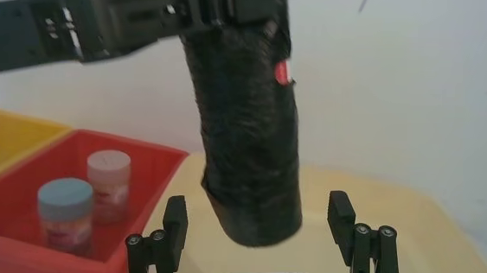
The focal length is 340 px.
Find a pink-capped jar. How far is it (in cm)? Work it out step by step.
Pixel: (109, 166)
Edge pixels: (109, 150), (109, 223)
Apparent span = 223 − 150 = 73 px
Physical span ≈ 8.9 cm
Depth = focal length × physical span / apparent span = 340 × 8.9 / 73 = 41.5 cm
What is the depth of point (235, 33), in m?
0.122
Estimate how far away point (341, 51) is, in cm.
45.4
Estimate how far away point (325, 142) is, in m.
0.512
